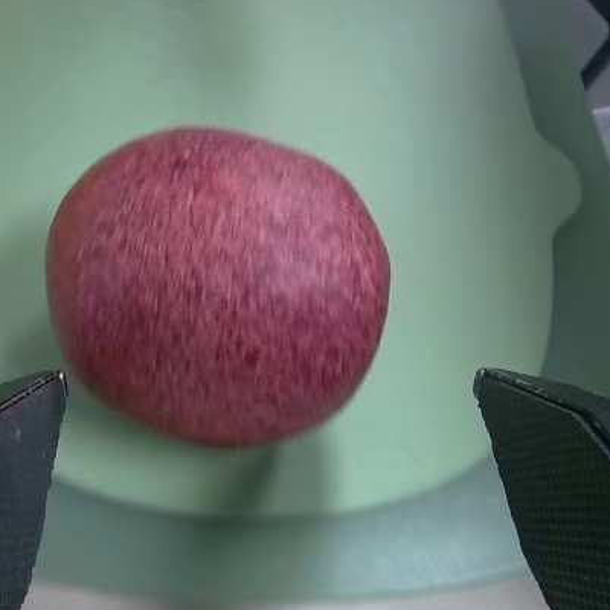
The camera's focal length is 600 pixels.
**Question:** Determine whether the fruit is narrower than 5 in. True or false?
**Answer:** True

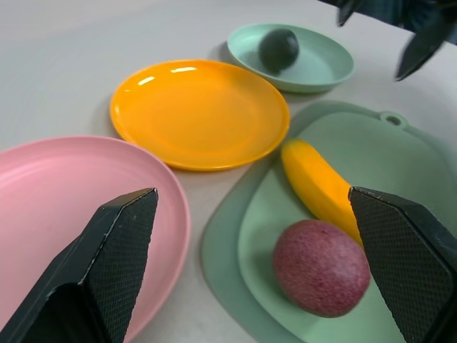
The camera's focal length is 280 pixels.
**Question:** Determine whether the avocado is narrower than 1.2 in. True or false?
**Answer:** False

